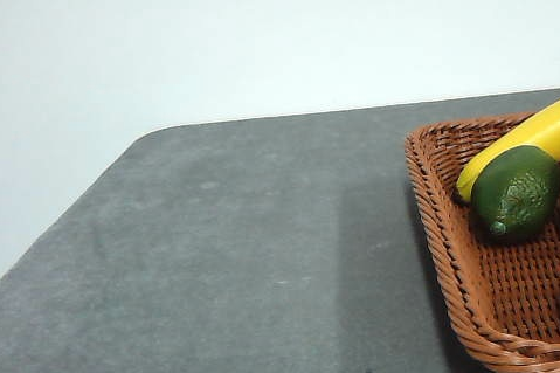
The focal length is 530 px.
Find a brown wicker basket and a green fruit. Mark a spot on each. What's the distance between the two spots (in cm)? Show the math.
Brown wicker basket: at (500, 290), depth ≈ 32.9 cm
Green fruit: at (516, 192), depth ≈ 33.9 cm
Gap in the image plane ≈ 6.3 cm
Depth gap = 33.9 − 32.9 = 1.0 cm
Total distance = √(gap in the image plane² + depth gap²) = √(6.3² + 1.0²) = 6.4 cm
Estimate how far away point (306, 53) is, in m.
0.67
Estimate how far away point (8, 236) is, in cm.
77.9
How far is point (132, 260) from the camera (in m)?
0.42
